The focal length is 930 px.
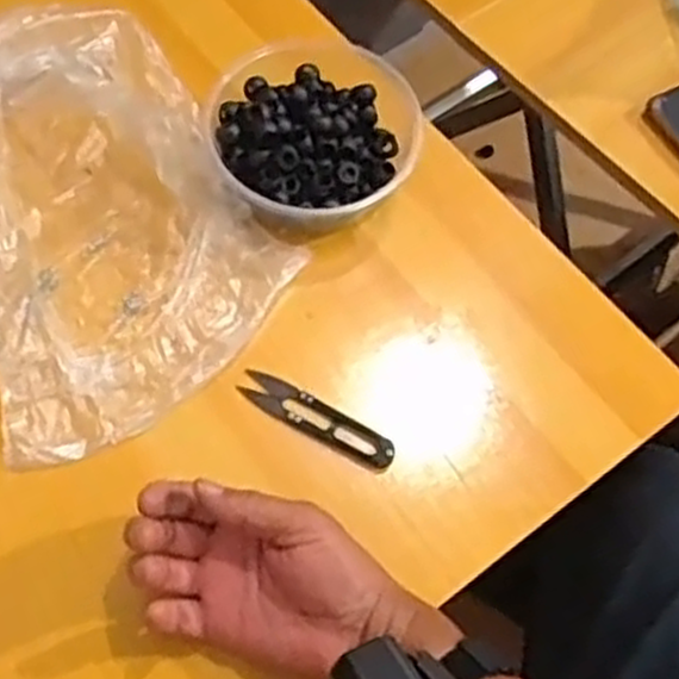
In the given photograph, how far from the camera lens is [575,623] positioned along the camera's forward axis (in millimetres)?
633

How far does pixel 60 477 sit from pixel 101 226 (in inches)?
6.93

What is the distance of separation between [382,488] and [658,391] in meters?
0.19

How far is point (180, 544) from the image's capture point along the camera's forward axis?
1.667ft

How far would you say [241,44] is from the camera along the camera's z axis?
0.69m

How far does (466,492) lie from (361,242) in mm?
181

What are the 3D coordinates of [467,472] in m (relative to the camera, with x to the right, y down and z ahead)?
(0.076, 0.080, 0.579)

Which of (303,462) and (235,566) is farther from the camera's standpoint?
(303,462)

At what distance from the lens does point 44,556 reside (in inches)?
20.96

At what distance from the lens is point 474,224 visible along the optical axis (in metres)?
0.65

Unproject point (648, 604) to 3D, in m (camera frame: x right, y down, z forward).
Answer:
(0.183, 0.157, 0.585)

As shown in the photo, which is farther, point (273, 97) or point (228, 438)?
point (273, 97)

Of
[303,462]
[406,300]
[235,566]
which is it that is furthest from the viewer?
[406,300]

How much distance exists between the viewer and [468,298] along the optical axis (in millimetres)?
629

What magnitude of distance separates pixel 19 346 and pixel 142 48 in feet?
0.79

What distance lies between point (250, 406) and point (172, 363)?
0.06 metres

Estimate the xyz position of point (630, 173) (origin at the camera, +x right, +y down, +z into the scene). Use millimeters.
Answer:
(208, -120, 687)

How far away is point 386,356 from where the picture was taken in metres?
0.61

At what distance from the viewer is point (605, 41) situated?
736 millimetres

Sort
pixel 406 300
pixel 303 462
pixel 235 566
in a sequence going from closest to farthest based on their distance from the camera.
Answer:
pixel 235 566 → pixel 303 462 → pixel 406 300

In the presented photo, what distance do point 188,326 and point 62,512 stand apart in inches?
5.50

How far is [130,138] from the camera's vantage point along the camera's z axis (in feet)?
2.13

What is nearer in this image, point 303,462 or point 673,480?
point 303,462
